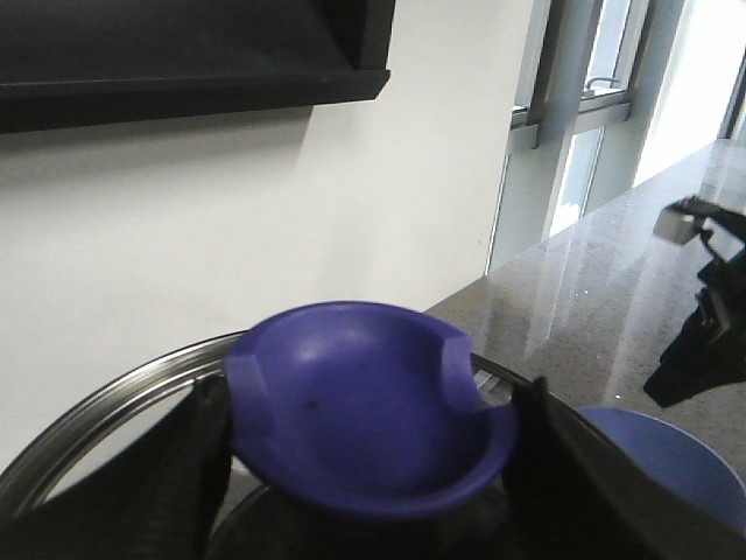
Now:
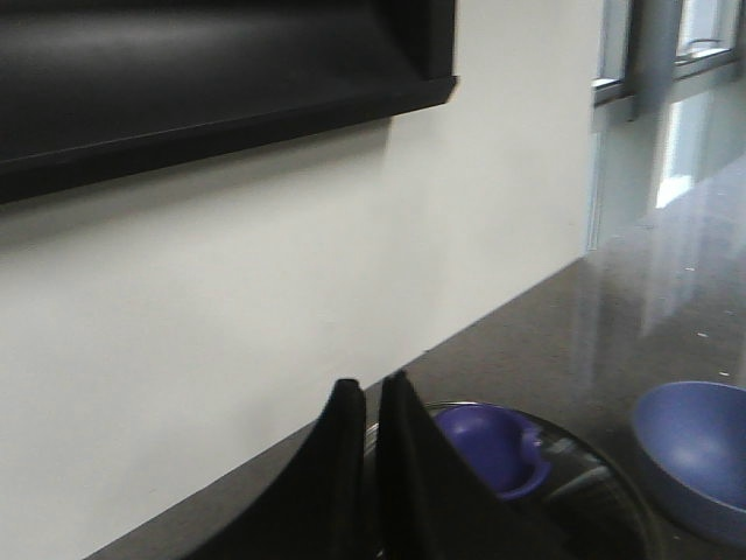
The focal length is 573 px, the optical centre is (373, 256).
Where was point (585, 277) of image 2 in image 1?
[486, 295]
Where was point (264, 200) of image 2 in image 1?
[155, 181]
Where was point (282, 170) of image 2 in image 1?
[181, 150]
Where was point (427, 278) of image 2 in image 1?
[333, 285]
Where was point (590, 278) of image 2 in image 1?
[490, 296]
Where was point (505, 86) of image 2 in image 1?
[431, 93]
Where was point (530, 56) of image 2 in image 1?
[459, 66]
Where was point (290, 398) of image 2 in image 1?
hidden
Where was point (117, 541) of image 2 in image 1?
out of view
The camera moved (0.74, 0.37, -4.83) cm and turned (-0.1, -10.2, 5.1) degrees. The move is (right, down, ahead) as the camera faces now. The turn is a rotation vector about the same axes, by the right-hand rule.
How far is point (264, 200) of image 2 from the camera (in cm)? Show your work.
Same point in image 1: (155, 181)
Lens distortion: small
Without the rotation = (155, 181) rotated by (0.1, 10.2, -5.1) degrees = (260, 198)
Shift in x = 260 − 264 = -4 px, too small to triangulate
Depth ≈ 47.1 cm
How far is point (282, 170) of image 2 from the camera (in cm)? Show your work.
Same point in image 1: (181, 150)
Lens distortion: small
Without the rotation = (181, 150) rotated by (0.1, 10.2, -5.1) degrees = (281, 166)
Shift in y = 166 − 170 = -4 px, too small to triangulate
Depth ≈ 47.7 cm
